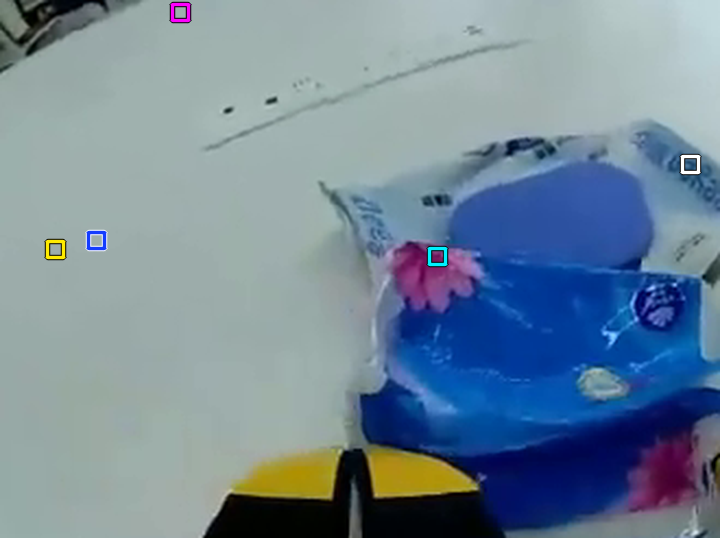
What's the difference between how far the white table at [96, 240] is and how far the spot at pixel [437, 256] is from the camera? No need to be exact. around 9 cm
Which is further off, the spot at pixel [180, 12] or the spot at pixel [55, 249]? the spot at pixel [180, 12]
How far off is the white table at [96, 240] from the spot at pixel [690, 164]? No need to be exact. around 35 cm
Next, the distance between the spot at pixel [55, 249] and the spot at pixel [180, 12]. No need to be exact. around 46 cm
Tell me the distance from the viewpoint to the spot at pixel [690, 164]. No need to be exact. around 21 cm
